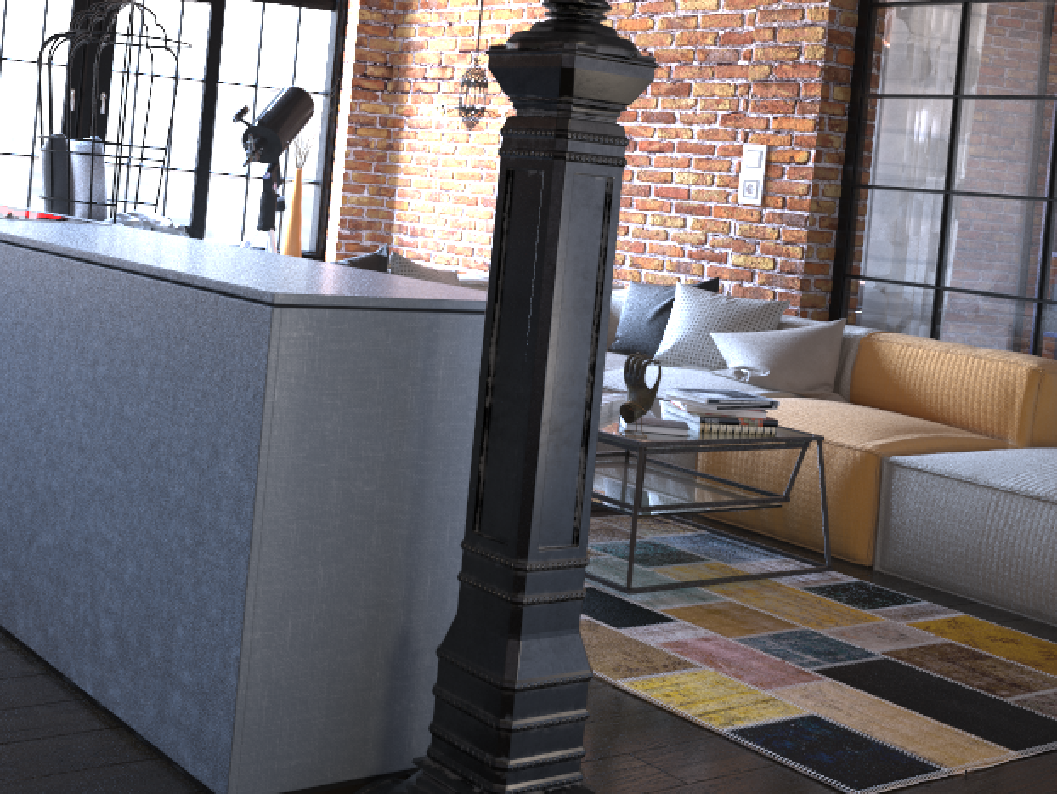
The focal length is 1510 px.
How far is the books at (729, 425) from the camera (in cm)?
440.4
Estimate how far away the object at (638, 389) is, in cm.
410.2
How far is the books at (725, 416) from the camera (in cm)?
440.4
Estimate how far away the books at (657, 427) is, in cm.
422.7
